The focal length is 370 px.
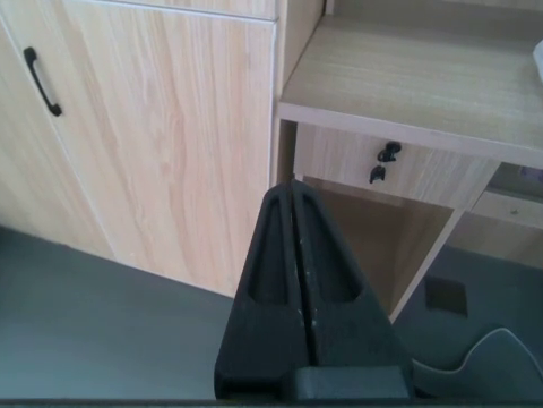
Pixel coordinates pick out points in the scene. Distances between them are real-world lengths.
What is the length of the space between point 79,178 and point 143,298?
1.226 ft

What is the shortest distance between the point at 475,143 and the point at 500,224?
2.318 feet

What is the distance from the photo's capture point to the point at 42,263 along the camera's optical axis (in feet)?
3.301

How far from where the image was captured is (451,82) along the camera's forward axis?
58.3cm

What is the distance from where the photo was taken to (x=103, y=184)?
74.6cm

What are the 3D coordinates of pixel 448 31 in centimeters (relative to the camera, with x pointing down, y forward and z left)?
(-31.4, 69.2, -32.1)

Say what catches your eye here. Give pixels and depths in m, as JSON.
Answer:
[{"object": "cabinet", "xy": [173, 135], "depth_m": 0.611}]

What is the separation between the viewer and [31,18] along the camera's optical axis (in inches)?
20.45

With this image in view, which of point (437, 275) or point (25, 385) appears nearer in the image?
point (25, 385)

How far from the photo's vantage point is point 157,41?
0.499 meters

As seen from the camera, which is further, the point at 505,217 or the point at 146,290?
the point at 146,290

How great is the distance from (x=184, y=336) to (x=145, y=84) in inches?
24.66

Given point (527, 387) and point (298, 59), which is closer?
point (298, 59)

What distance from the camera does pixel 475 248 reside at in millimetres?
1183

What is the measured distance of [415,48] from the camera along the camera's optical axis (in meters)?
0.646

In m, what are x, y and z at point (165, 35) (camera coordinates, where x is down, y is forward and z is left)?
(-0.226, 0.492, 0.142)

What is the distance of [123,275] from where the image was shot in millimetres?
999

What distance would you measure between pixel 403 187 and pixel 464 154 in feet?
0.328
